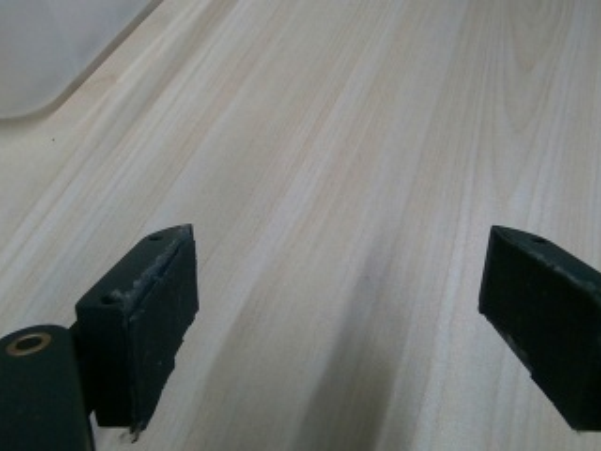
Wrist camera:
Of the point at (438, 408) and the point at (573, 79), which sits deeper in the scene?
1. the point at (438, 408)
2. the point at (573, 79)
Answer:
2. the point at (573, 79)
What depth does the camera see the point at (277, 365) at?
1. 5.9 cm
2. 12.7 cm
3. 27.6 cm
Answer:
2. 12.7 cm
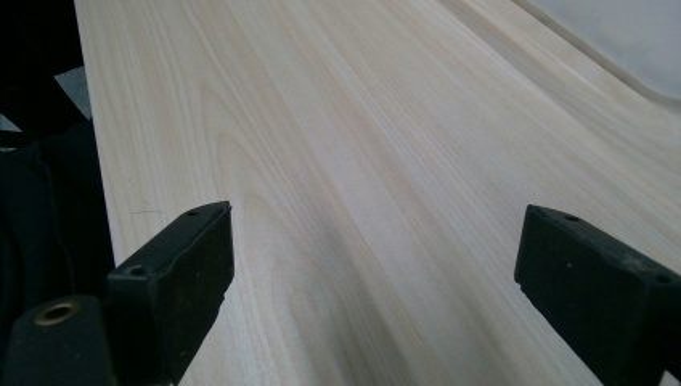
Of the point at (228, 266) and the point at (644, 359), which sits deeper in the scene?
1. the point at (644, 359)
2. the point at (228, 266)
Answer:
2. the point at (228, 266)
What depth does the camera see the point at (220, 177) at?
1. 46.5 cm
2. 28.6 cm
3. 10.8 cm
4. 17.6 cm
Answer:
4. 17.6 cm
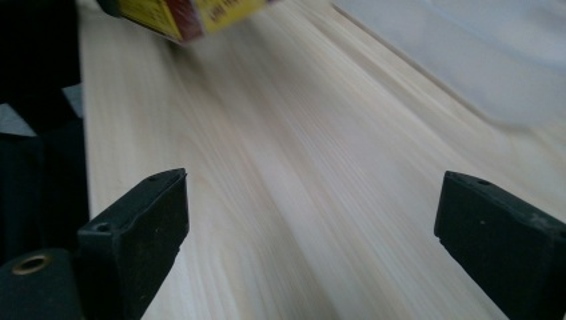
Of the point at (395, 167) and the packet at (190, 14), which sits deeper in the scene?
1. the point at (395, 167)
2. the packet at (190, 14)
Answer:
1. the point at (395, 167)
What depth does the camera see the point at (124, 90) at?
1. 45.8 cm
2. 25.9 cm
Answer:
2. 25.9 cm
